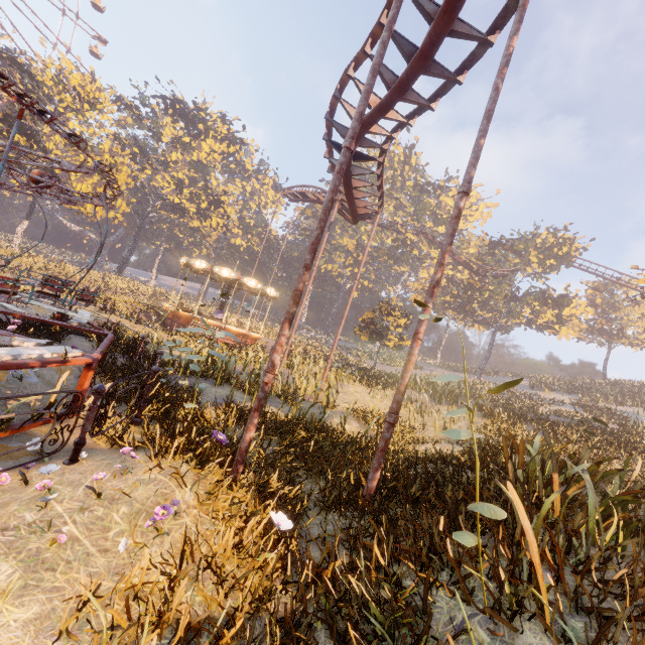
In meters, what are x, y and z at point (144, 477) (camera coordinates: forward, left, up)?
(3.97, 2.19, -1.91)

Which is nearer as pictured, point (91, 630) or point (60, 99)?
point (91, 630)

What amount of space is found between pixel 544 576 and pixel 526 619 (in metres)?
0.62

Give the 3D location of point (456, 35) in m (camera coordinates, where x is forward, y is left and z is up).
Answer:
(6.34, -2.63, 5.64)

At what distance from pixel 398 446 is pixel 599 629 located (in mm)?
8485

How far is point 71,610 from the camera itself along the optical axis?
8.71 ft

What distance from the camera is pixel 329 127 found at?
11281 millimetres

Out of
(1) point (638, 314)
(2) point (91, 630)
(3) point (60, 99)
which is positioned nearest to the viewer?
(2) point (91, 630)

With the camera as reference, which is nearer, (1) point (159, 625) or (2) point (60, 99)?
(1) point (159, 625)

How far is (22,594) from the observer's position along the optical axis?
2.62 metres

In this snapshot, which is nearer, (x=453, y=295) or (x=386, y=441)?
(x=386, y=441)

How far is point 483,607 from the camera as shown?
8.57 feet

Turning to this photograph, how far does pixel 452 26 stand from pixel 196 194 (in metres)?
46.9

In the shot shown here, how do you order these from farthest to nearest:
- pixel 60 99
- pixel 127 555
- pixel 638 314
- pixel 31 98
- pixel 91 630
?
pixel 638 314, pixel 60 99, pixel 31 98, pixel 127 555, pixel 91 630

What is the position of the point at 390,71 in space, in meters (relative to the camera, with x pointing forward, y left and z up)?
(7.83, -1.65, 6.10)

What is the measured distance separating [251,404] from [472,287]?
3767 cm

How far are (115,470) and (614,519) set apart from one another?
6.51 m

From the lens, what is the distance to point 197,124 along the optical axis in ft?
164

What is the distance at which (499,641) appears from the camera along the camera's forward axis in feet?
7.72

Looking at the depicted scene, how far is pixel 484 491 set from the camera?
442 centimetres

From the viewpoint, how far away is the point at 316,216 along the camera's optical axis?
191ft

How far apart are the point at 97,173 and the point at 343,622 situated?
4004 centimetres

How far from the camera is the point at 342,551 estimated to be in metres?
4.13
